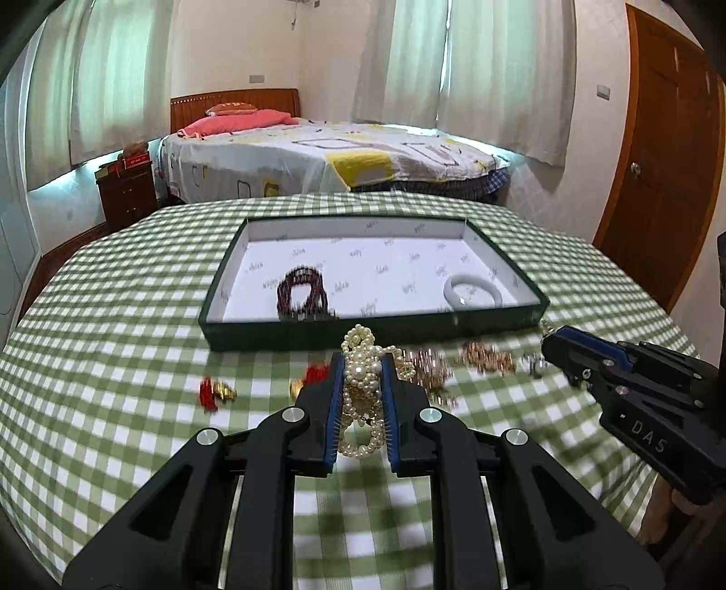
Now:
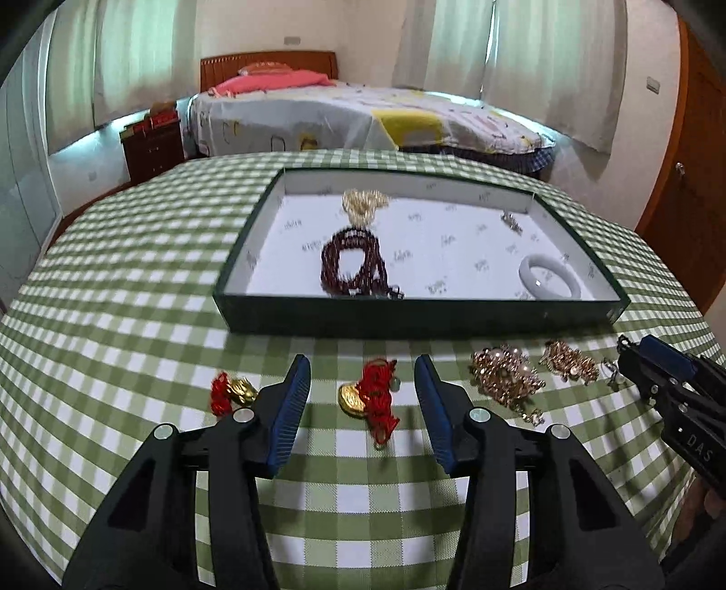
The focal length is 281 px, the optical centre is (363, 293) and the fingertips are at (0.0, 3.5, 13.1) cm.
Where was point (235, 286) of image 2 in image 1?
[214, 316]
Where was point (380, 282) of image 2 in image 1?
[321, 308]
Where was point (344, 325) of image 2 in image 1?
[294, 340]
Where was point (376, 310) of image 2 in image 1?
[319, 328]
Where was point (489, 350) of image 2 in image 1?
[406, 352]
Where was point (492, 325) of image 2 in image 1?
[413, 334]
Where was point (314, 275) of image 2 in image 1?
[271, 306]
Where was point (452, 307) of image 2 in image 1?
[378, 322]
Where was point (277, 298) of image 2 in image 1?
[246, 323]
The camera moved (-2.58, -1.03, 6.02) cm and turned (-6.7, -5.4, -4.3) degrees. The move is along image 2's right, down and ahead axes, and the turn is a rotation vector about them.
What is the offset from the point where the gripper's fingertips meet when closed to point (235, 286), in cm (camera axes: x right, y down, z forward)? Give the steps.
In image 1: (214, 316)
Lens distortion: too large to triangulate
Estimated depth ≈ 16.9 cm
Right of the camera ≈ -8.3 cm
Down from the camera ≈ -0.4 cm
Offset = (right, down, depth) − fingertips = (-8.3, -0.4, 16.9) − (0.0, 3.5, 13.1) = (-8.3, -3.9, 3.8) cm
Between the fingers? no
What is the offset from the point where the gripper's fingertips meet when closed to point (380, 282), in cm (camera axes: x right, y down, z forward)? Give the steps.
In image 1: (321, 308)
Lens distortion: small
With the camera's turn undone = (321, 308) rotated by (6.7, 5.4, 4.3) degrees = (348, 273)
Disparity in x = 348 − 380 = -32 px
Pixels from centre = 348 − 363 = -15 px
Depth = (focal length × move right − pixels from centre × move ahead) ÷ disparity = (281 × (-2.58) − (-15) × 6.02) ÷ (-32) = (-724.98 − (-90.3)) ÷ (-32) = -634.68 ÷ (-32) = 19.8 cm
Right of the camera = (x − centre x) × depth ÷ focal length = (380 − 363) × 19.8 ÷ 281 = 1.2 cm
Down from the camera = (y − centre y) × depth ÷ focal length = (282 − 293) × 19.8 ÷ 281 = -0.8 cm
Offset = (right, down, depth) − fingertips = (1.2, -0.8, 19.8) − (0.0, 3.5, 13.1) = (1.2, -4.3, 6.7) cm
Between the fingers? no
